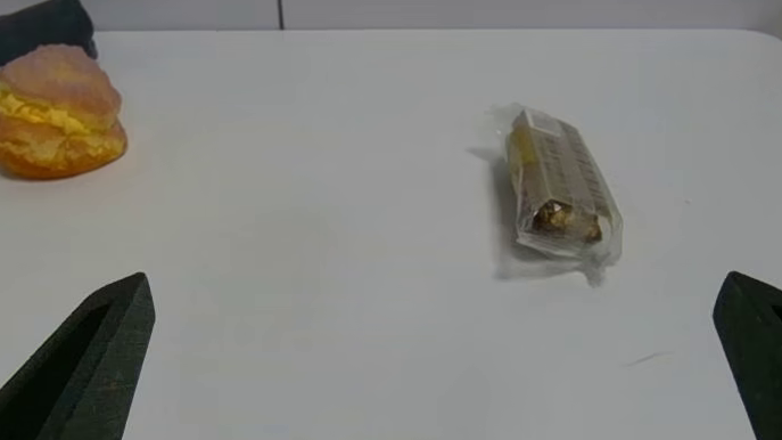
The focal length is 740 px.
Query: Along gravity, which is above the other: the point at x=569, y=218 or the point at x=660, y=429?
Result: The point at x=569, y=218
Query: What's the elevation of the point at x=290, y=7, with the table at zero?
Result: 1.8cm
